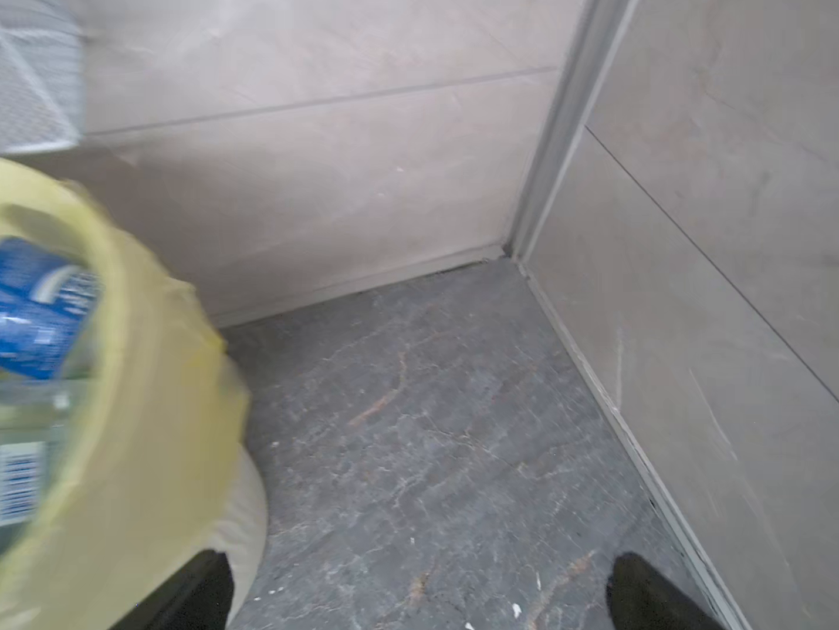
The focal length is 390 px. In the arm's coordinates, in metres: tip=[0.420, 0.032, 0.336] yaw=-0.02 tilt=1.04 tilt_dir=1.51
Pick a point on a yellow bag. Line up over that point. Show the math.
Yellow bag: at (133, 506)
Where the gripper would land: (391, 602)
Offset right in the image: about -0.096 m
Offset up in the image: about 0.022 m
Image right, in the arm's axes = (cos(yaw), sin(yaw)) = (cos(-0.02), sin(-0.02)) = (1.000, -0.020)
Image up, in the arm's axes = (-sin(yaw), cos(yaw)) = (0.020, 1.000)
Move = offset right * image right + offset up * image up = -0.096 * (1.000, -0.020) + 0.022 * (0.020, 1.000) = (-0.096, 0.024) m
Goal = tip + move = (0.420, 0.032) + (-0.096, 0.024) = (0.324, 0.056) m
Distance to move = sqrt((-0.096)^2 + 0.024^2) = 0.099 m
Lined up before the move (within 0.02 m)? 0.099 >= 0.02, so no
